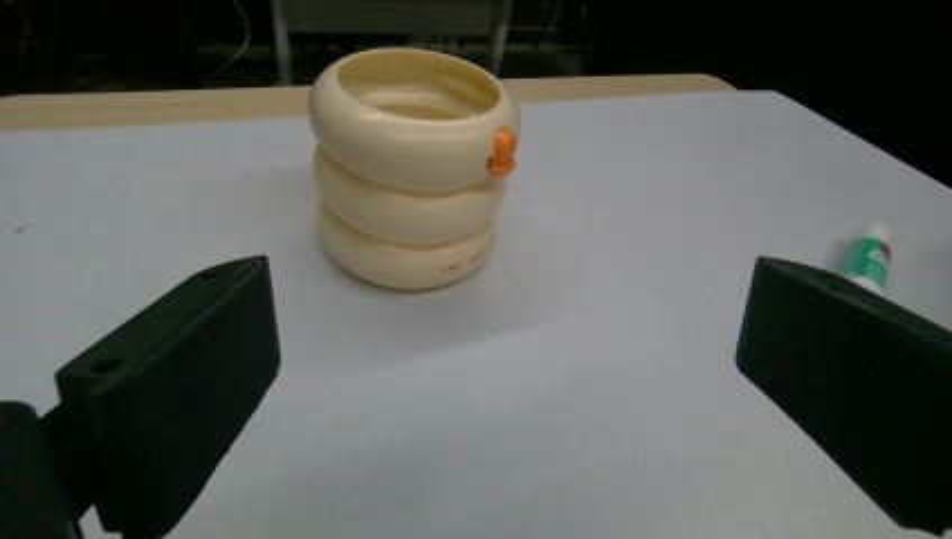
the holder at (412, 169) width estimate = 9.6 cm
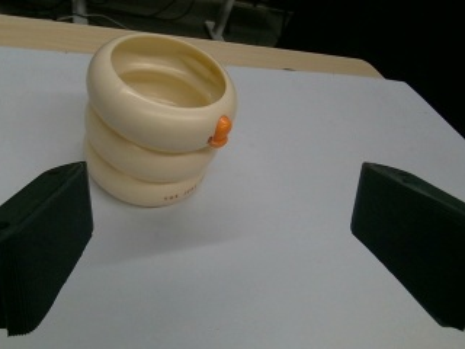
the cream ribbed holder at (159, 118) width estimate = 10.0 cm
